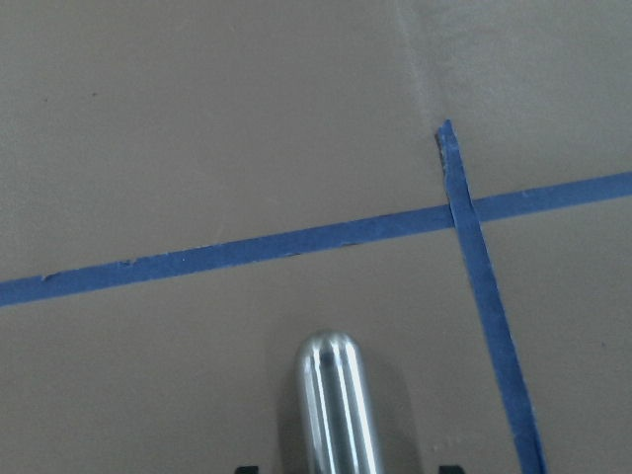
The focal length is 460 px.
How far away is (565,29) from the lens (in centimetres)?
20.7

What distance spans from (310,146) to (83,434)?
141mm

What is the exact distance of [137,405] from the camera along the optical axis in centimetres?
17.0

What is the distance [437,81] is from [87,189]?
0.515 feet

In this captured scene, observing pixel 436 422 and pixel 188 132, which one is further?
pixel 188 132

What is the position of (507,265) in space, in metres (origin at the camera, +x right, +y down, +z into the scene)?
(0.075, 0.010, 0.180)

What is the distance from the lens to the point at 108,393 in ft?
0.56

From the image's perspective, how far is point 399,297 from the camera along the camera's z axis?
0.18 m

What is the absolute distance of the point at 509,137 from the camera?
0.19 metres

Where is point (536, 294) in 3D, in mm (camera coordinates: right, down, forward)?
(85, 21, 177)

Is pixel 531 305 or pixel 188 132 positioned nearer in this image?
pixel 531 305

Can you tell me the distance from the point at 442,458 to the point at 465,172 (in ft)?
0.36

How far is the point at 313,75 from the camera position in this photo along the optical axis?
0.667 feet

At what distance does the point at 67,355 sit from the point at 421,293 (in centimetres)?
13.8

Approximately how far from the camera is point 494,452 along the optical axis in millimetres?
164

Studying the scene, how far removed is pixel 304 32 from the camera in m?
0.21

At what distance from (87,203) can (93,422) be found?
8.6cm

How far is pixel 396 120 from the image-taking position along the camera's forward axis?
197mm

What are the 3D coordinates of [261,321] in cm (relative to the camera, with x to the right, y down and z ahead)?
(-2.1, 3.2, 17.7)

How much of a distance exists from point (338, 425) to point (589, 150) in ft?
0.50

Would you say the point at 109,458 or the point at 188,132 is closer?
the point at 109,458
